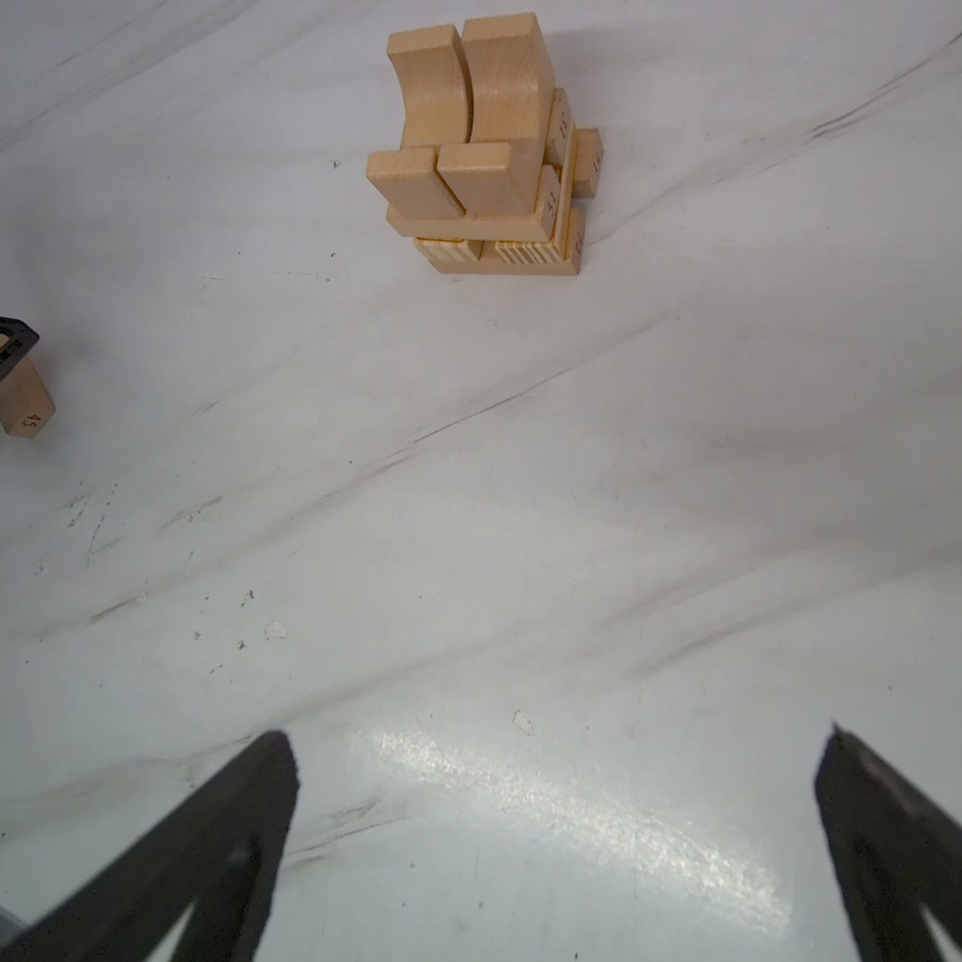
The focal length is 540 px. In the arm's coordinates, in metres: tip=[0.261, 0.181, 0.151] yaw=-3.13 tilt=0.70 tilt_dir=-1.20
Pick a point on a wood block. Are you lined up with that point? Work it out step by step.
Wood block: pixel (403, 171)
Going straight down, the gripper lands at: (643, 644)
Offset right in the picture ≈ -0.075 m
Offset up in the picture ≈ 0.170 m
Picture right, in the arm's axes = (cos(yaw), sin(yaw)) = (cos(-3.13), sin(-3.13)) = (-1.000, -0.012)
Picture up, in the arm's axes = (-sin(yaw), cos(yaw)) = (0.012, -1.000)
Move = offset right * picture right + offset up * picture up = -0.075 * (-1.000, -0.012) + 0.170 * (0.012, -1.000) = (0.077, -0.169) m
Target = tip + move = (0.261, 0.181) + (0.077, -0.169) = (0.338, 0.012) m
Distance to move = sqrt(0.077^2 + (-0.169)^2) = 0.186 m
Lined up (within 0.02 m)? 0.186 >= 0.02, so no
